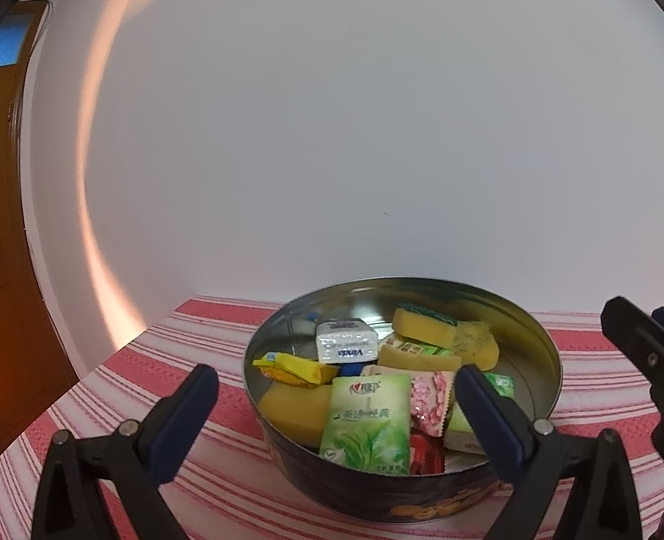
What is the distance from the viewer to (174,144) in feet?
1.341

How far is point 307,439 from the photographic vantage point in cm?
19.3

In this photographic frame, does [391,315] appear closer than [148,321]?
Yes

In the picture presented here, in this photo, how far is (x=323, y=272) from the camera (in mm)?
413

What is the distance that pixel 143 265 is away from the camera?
1.743ft

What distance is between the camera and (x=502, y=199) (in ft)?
0.991

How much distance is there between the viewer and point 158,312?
0.566 metres

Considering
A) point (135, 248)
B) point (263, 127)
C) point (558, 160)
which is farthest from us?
point (135, 248)

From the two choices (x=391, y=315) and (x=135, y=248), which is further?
(x=135, y=248)

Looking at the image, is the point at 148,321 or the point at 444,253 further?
the point at 148,321

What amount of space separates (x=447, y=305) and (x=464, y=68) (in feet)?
0.975

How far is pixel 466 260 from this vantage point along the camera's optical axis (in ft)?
1.129

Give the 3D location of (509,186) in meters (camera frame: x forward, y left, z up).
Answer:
(0.293, -0.220, 0.107)

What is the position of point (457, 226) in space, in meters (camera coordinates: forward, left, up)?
(0.334, -0.159, 0.056)

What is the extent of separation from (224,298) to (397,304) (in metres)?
0.321

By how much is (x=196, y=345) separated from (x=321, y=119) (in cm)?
35.8

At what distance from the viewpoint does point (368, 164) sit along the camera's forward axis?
34.2 centimetres

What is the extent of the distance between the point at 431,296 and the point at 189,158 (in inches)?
16.79

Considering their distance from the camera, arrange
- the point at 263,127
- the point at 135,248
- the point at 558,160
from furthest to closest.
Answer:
the point at 135,248 → the point at 263,127 → the point at 558,160

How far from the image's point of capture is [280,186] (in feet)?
1.266

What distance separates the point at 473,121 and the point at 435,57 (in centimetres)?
9.9

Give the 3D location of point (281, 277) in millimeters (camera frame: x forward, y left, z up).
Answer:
(437, 79, -12)

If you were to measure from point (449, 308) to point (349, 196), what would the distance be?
0.621ft
